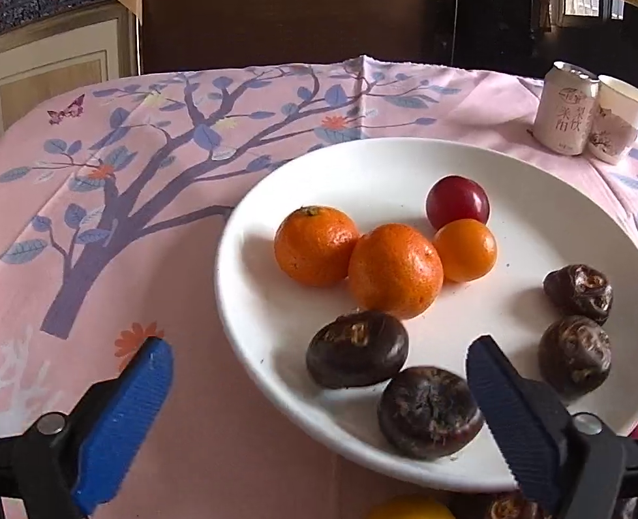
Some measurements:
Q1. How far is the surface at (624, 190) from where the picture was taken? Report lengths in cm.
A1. Somewhere near 31.0cm.

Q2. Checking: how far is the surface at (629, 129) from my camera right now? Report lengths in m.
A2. Close to 0.314m.

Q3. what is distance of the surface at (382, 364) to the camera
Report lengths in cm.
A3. Around 15.1cm.

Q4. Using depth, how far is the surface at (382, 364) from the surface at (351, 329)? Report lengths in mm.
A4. About 20mm apart.

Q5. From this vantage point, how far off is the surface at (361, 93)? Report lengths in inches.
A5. Its depth is about 16.7in.

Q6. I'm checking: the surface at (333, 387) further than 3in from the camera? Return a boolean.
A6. true

